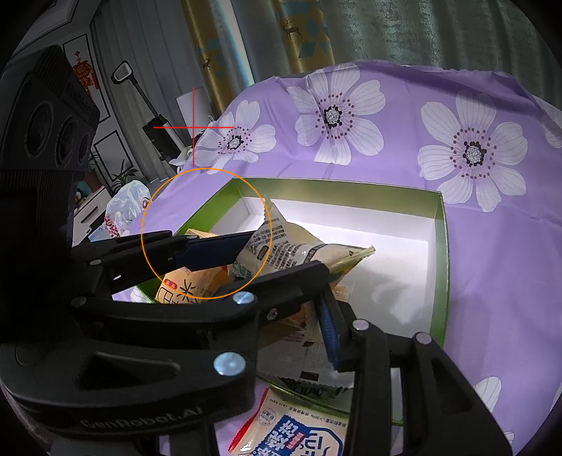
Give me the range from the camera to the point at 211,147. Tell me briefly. 55.6 centimetres or so.
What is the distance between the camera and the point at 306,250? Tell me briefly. It's about 10.9 centimetres away.
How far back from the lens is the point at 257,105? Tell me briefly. Somewhere near 49.3 centimetres.
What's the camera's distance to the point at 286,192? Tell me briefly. Depth: 26.7 centimetres.
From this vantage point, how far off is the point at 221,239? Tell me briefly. Maybe 12.5 centimetres.
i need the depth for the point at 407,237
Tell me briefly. 22.0 centimetres, roughly.
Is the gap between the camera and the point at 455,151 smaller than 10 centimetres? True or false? false
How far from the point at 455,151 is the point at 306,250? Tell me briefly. Best guess: 36.7 centimetres.
